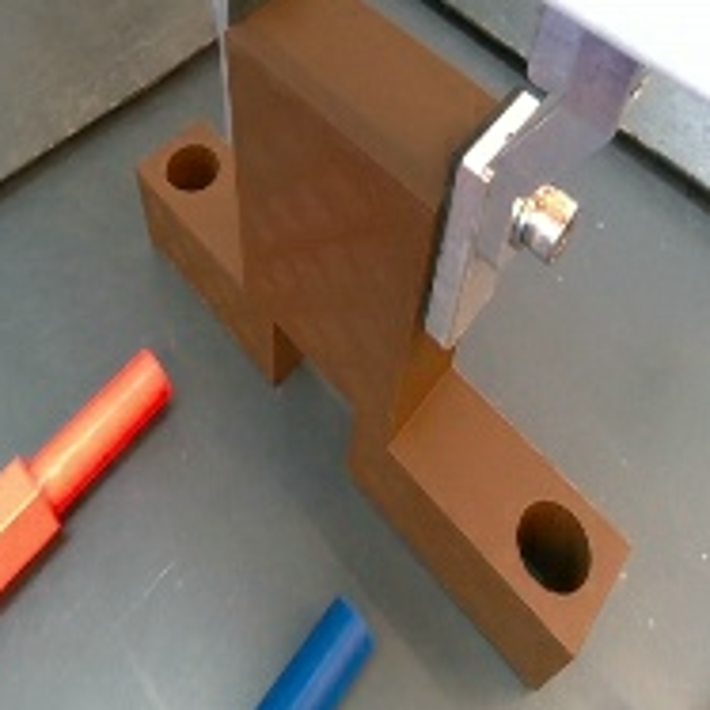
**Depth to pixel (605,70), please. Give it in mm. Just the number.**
96

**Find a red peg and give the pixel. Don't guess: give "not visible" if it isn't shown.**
(9,537)

